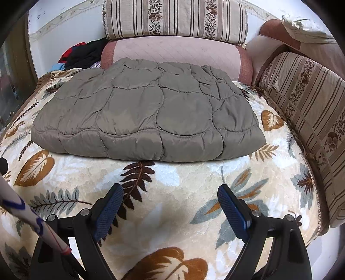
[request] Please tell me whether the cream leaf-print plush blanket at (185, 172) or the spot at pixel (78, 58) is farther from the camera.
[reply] the spot at pixel (78, 58)
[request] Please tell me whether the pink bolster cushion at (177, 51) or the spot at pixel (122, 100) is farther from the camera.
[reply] the pink bolster cushion at (177, 51)
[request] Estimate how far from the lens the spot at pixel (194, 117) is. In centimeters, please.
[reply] 21.2 cm
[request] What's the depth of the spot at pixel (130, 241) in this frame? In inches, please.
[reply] 6.2 in
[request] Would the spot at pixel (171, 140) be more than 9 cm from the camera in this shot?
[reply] yes
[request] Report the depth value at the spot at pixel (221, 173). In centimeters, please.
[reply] 24.9 cm
